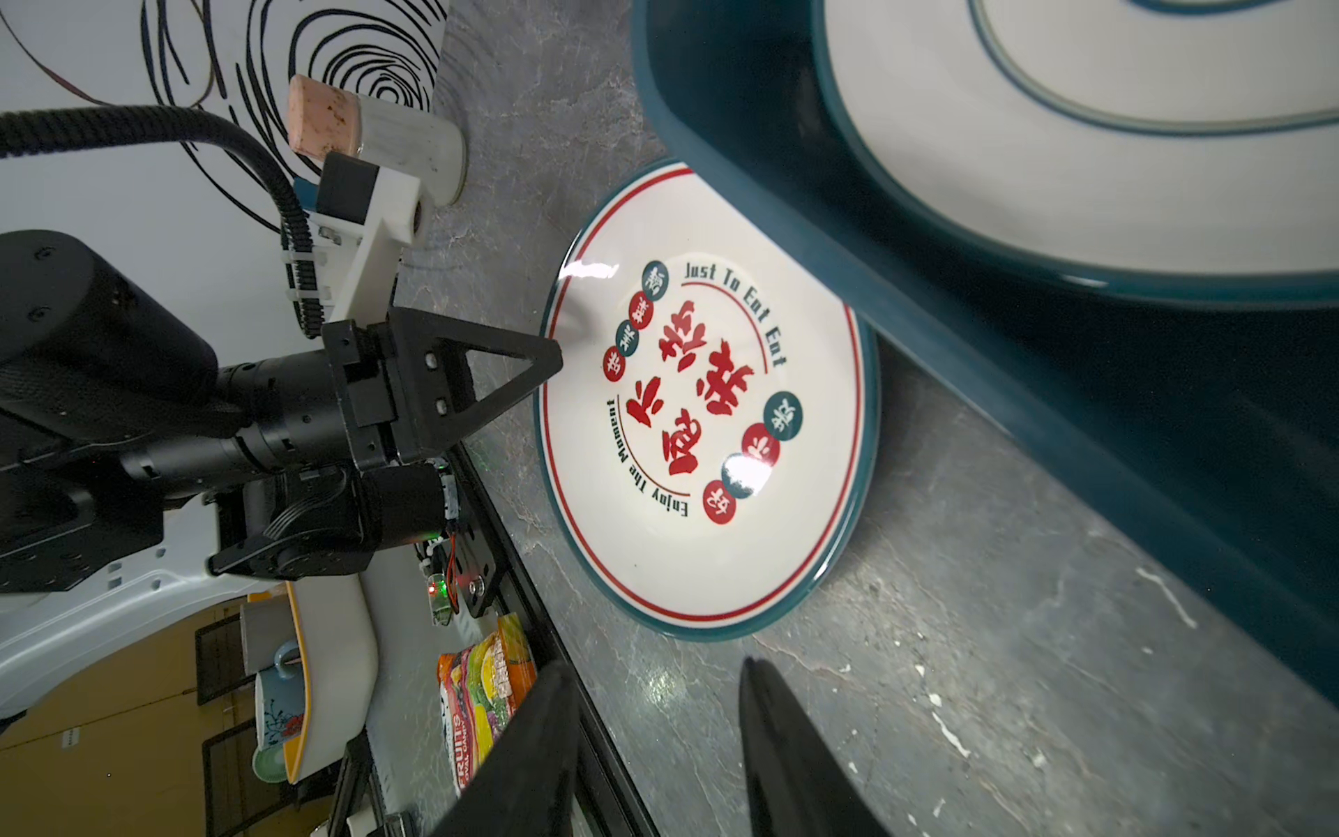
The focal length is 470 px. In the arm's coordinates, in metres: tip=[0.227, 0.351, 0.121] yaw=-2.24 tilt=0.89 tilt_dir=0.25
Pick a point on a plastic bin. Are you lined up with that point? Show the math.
Plastic bin: pixel (1174, 408)
Spot straight below the gripper: (859, 564)
Error right in the image ≈ 0.079 m
Error up in the image ≈ 0.053 m
Image right, in the arm's axes = (cos(yaw), sin(yaw)) = (cos(-2.24), sin(-2.24)) = (-0.620, -0.784)
Image up, in the arm's axes = (-sin(yaw), cos(yaw)) = (0.784, -0.620)
Move = error right * image right + error up * image up = 0.079 * (-0.620, -0.784) + 0.053 * (0.784, -0.620) = (-0.007, -0.095) m
Goal = tip + move = (0.227, 0.351) + (-0.007, -0.095) = (0.220, 0.256) m
Distance to move = sqrt((-0.007)^2 + (-0.095)^2) = 0.095 m
Lined up (within 0.02 m)? 0.095 >= 0.02, so no
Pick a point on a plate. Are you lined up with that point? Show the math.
Plate: pixel (708, 420)
Spot straight below the gripper: (859, 564)
Error right in the image ≈ -0.066 m
Error up in the image ≈ 0.051 m
Image right, in the arm's axes = (cos(yaw), sin(yaw)) = (cos(-2.24), sin(-2.24)) = (-0.620, -0.784)
Image up, in the arm's axes = (-sin(yaw), cos(yaw)) = (0.784, -0.620)
Move = error right * image right + error up * image up = -0.066 * (-0.620, -0.784) + 0.051 * (0.784, -0.620) = (0.081, 0.020) m
Goal = tip + move = (0.227, 0.351) + (0.081, 0.020) = (0.308, 0.371) m
Distance to move = sqrt(0.081^2 + 0.020^2) = 0.083 m
Lined up (within 0.02 m)? 0.083 >= 0.02, so no
